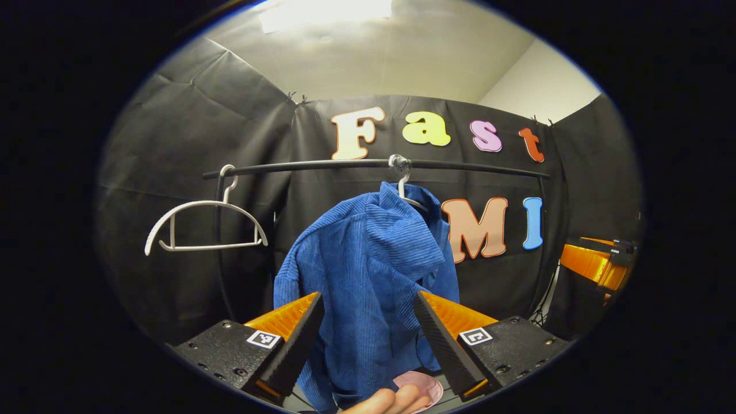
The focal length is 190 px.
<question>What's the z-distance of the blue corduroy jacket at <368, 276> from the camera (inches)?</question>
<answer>7.6 in</answer>
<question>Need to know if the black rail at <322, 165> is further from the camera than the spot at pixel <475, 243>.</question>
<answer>no</answer>
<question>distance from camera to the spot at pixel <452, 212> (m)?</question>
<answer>0.670 m</answer>
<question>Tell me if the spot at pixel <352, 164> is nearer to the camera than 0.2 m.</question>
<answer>no</answer>
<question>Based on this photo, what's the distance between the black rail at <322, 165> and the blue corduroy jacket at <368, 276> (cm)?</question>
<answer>21.9 cm</answer>
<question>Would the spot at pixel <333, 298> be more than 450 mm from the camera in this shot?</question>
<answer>no</answer>
